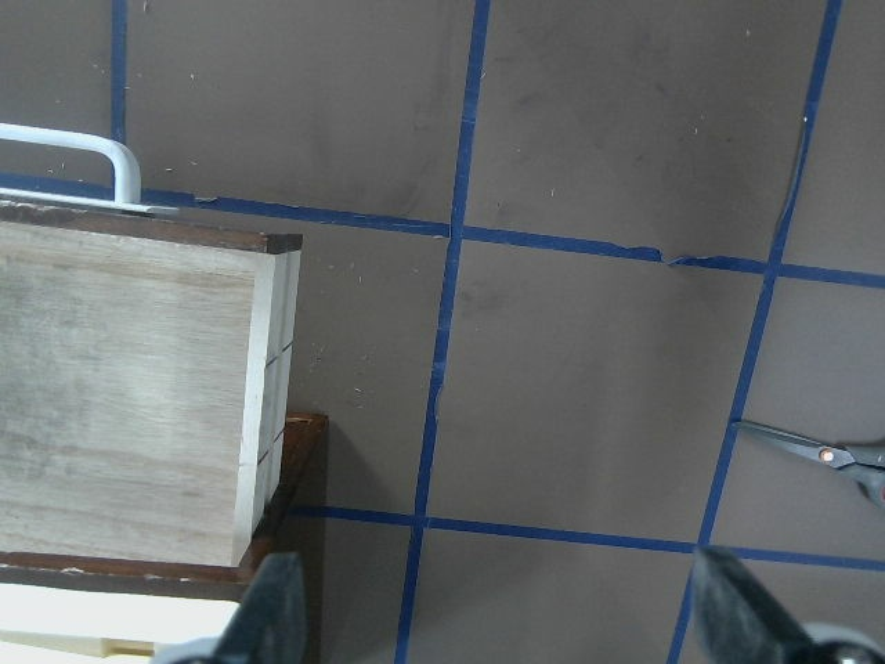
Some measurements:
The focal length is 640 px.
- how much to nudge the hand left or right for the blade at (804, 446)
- It's 27 centimeters to the right.
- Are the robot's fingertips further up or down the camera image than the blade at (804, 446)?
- In the camera image, the robot's fingertips appear further down.
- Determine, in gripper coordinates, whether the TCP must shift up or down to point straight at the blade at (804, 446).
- Shift down.
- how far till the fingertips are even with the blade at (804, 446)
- Something like 35 centimeters.
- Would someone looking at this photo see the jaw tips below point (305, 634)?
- No.
